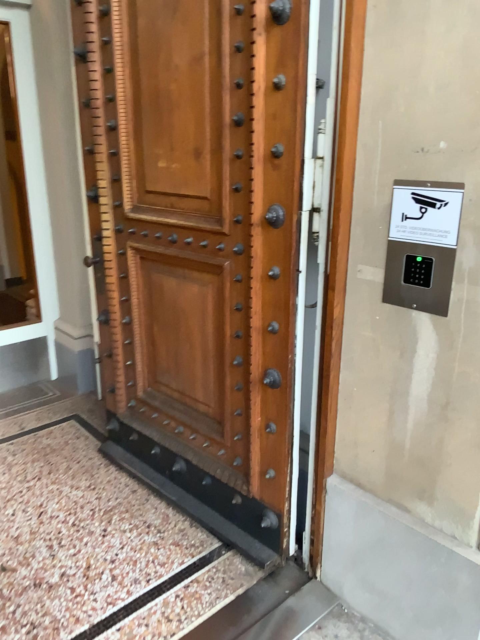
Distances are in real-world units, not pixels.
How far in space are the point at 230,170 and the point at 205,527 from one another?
1.45 m

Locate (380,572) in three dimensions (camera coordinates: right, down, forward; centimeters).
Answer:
(46, 85, 175)

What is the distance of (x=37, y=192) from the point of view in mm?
3309

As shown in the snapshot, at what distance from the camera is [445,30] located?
129 cm

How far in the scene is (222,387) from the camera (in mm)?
2107

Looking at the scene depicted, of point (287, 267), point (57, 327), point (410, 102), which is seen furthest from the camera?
point (57, 327)

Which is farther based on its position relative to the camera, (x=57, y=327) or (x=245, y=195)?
(x=57, y=327)

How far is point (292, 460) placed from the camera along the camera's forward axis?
6.19ft

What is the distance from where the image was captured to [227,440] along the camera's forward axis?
2139 millimetres

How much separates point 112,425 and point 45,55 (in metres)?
2.14

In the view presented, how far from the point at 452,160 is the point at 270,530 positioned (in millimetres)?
1498

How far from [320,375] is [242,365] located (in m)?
0.33

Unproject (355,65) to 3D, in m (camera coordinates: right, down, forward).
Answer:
(0.32, -0.69, 1.49)

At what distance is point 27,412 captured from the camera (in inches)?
124

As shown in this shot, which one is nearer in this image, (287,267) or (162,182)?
(287,267)

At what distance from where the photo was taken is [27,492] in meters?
2.45

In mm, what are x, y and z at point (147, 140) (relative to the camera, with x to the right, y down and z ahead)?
(-363, -687, 2115)

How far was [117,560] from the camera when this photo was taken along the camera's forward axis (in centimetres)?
207

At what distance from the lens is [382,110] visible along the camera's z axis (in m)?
1.47

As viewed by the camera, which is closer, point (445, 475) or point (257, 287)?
point (445, 475)

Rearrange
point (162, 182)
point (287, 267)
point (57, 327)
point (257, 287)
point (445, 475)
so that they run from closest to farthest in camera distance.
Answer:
1. point (445, 475)
2. point (287, 267)
3. point (257, 287)
4. point (162, 182)
5. point (57, 327)

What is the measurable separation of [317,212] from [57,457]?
1.90 m

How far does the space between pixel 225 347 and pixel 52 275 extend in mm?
1886
